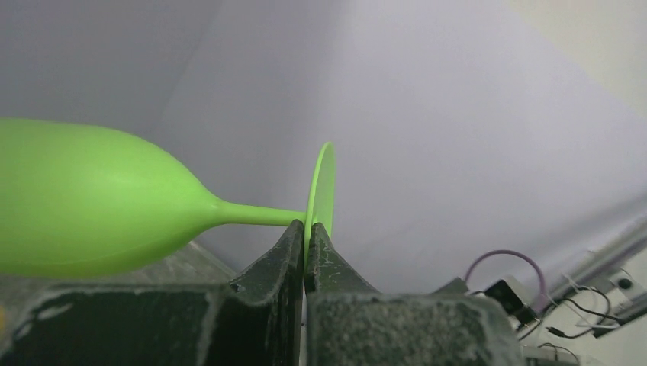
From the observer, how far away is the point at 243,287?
0.073m

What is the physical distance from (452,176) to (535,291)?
0.358m

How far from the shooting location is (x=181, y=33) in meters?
0.669

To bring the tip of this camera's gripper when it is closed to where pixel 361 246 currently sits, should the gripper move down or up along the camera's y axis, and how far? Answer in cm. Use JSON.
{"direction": "down", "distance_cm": 13.7}

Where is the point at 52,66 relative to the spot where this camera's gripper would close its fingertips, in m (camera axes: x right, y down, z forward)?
(-0.385, -0.189, 0.322)

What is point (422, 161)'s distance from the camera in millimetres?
737

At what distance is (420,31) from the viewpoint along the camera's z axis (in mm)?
661

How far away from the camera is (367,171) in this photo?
767mm

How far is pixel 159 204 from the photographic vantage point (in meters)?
0.141

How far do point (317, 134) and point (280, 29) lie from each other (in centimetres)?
23.9

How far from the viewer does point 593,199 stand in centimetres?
69.8

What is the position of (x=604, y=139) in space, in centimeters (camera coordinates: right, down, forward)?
(57.2, -9.3, 66.0)

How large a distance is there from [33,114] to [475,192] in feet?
2.731

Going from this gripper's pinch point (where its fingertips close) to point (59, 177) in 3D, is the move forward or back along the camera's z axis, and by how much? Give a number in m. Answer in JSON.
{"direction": "back", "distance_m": 0.018}

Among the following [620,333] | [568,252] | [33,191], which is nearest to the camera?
[33,191]

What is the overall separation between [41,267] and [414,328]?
0.161m

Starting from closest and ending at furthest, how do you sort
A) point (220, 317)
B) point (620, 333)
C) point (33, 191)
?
point (220, 317)
point (33, 191)
point (620, 333)

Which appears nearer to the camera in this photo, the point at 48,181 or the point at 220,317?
the point at 220,317

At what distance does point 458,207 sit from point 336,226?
290 mm

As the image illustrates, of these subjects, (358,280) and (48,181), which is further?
(48,181)

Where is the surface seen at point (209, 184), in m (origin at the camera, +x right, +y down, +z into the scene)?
(-0.292, -0.002, 0.850)

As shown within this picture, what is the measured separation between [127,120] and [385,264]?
69.0 cm

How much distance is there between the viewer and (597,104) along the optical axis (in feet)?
2.112

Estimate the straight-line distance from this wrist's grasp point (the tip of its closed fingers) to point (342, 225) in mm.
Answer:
678

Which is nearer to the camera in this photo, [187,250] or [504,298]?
[504,298]

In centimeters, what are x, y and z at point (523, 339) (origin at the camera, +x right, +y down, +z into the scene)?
(47.8, 36.9, 77.6)

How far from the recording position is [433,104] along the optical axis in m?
0.697
